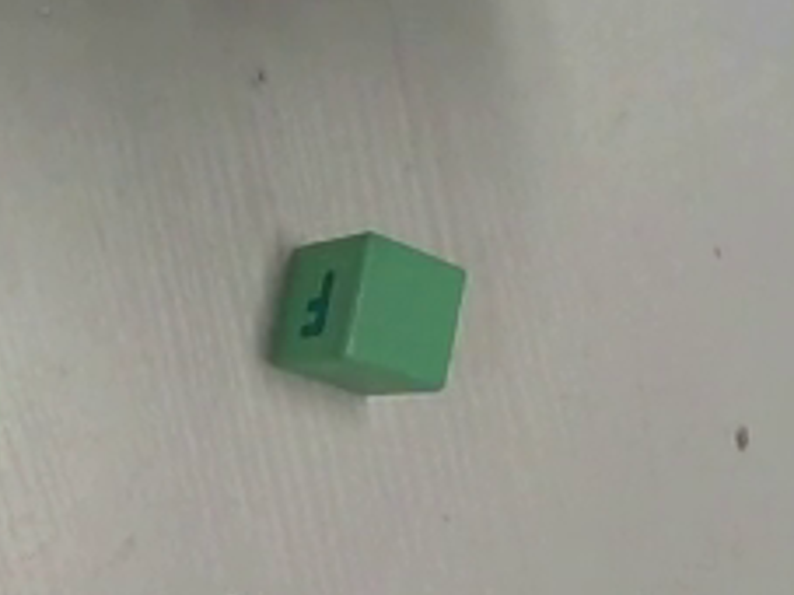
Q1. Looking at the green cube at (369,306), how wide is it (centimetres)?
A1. 4.0 cm.

